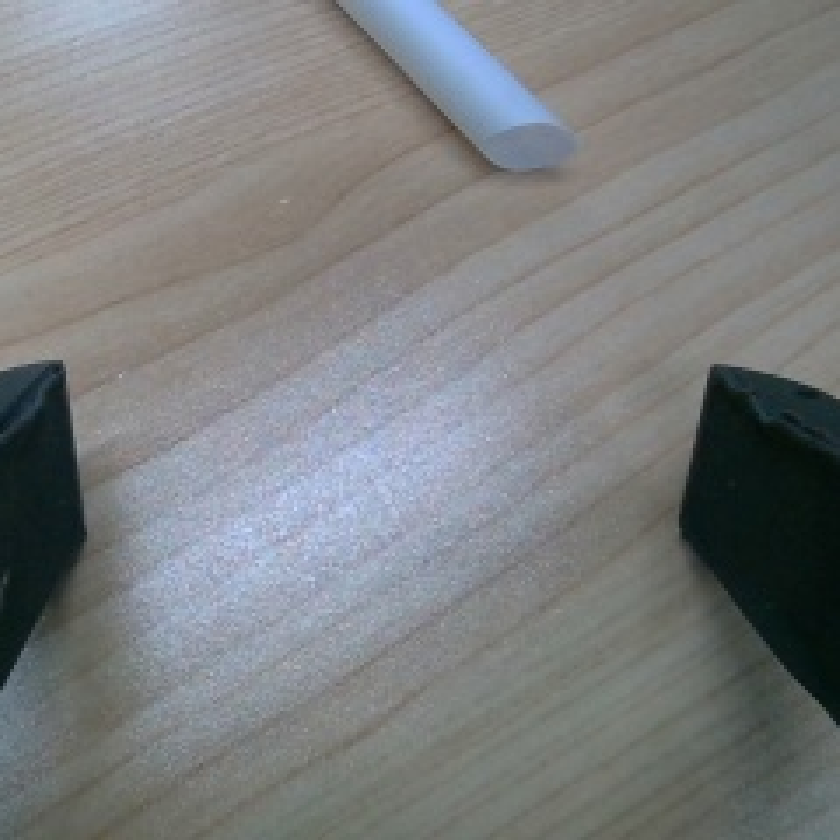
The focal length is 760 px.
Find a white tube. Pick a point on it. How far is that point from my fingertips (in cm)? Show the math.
Where the fingertips would meet: pixel (403, 433), depth ≈ 11.2 cm
White tube: pixel (488, 103), depth ≈ 12.3 cm
Forward = object depth - fingertip depth = 12.3 - 11.2 = 1.1 cm
Right of the fingertips ≈ 1.5 cm
Down from the fingertips ≈ -5.4 cm
Straight-line distance = √(forward² + right² + down²) = √(1.1² + 1.5² + (-5.4)²) = 5.7 cm
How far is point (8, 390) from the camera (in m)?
0.081
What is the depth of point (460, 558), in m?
0.101
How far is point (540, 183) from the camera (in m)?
0.127
